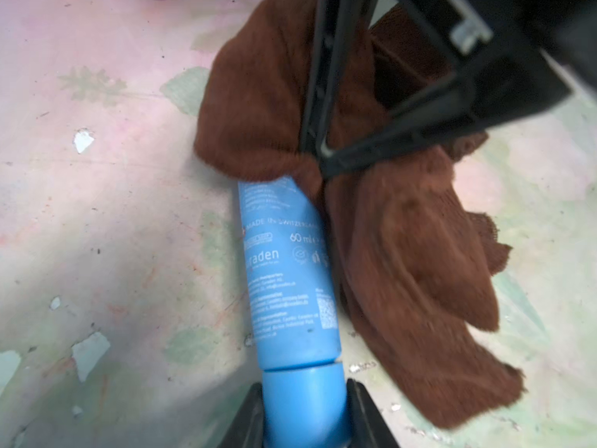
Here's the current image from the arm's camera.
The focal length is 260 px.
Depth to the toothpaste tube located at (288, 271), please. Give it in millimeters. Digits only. 85
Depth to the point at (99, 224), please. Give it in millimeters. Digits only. 119
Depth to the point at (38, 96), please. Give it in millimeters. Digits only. 138
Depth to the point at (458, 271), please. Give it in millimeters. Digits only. 78
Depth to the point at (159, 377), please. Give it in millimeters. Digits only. 100
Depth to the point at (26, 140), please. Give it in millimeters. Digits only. 130
